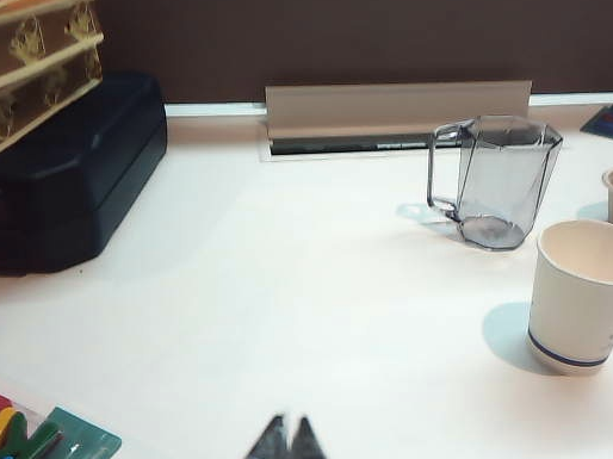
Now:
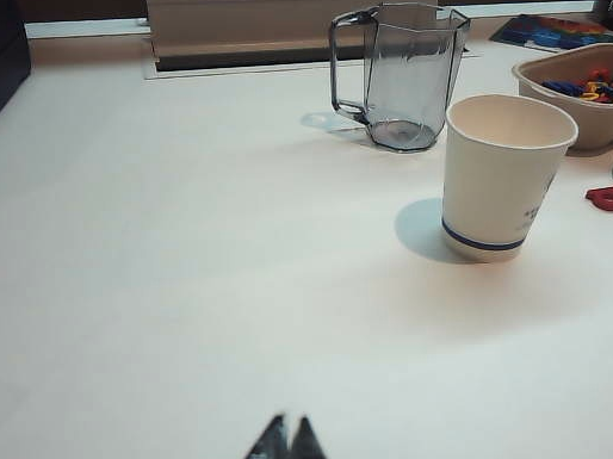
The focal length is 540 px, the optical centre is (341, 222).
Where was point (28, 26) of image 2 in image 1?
[165, 108]
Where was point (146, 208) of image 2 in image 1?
[263, 292]
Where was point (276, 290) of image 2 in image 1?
[373, 384]
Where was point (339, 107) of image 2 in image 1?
[433, 204]
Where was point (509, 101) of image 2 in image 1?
[597, 227]
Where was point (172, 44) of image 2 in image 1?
[284, 128]
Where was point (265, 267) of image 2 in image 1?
[364, 360]
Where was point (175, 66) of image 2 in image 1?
[286, 148]
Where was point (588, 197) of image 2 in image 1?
out of view
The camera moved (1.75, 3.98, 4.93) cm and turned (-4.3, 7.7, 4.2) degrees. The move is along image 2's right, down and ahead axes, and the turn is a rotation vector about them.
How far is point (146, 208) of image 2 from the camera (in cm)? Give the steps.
In image 1: (263, 292)
Lens distortion: small
Corrected for the turn = (263, 292) rotated by (4.3, -7.7, -4.2) degrees = (192, 261)
Parallax in y = 261 - 208 = 53 px
Pixels from centre = 261 - 222 = 39 px
Depth = (focal length × move down - pixels from centre × move ahead) / parallax = (540 × 3.98 - 39 × 4.93) / 53 = (2149.2 - 192.27) / 53 = 1956.93 / 53 = 36.9 cm
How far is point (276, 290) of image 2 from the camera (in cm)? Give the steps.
In image 1: (373, 384)
Lens distortion: small
Corrected for the turn = (373, 384) rotated by (4.3, -7.7, -4.2) degrees = (311, 341)
Parallax in y = 341 - 290 = 51 px
Pixels from centre = 341 - 222 = 119 px
Depth = (focal length × move down - pixels from centre × move ahead) / parallax = (540 × 3.98 - 119 × 4.93) / 51 = (2149.2 - 586.67) / 51 = 1562.53 / 51 = 30.6 cm
